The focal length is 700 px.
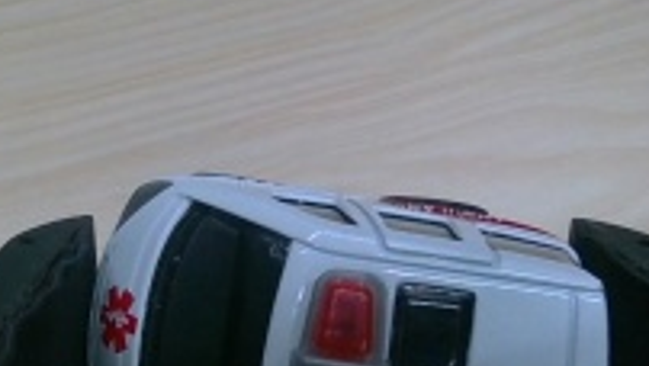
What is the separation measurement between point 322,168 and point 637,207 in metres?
0.08

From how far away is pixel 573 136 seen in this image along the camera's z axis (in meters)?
0.20

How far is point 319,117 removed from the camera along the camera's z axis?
0.20 metres

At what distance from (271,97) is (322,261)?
14.5cm

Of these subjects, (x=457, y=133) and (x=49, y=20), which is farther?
(x=49, y=20)

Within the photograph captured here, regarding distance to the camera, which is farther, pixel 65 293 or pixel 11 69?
pixel 11 69

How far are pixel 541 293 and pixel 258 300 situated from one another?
28 mm

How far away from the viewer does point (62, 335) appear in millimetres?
76

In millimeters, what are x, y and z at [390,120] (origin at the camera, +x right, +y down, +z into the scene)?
(18, -18, 202)

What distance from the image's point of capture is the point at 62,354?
0.248 feet

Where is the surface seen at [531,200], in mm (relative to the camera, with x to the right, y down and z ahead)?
(54, 5, 186)

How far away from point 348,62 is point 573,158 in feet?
0.23

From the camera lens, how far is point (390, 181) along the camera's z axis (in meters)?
0.19

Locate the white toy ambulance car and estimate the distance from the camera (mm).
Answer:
(348, 348), 65 mm

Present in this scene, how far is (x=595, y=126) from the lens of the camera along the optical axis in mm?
200

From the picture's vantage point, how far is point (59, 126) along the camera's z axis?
202 mm

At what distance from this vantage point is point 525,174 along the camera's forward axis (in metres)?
0.19

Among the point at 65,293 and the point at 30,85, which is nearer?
the point at 65,293
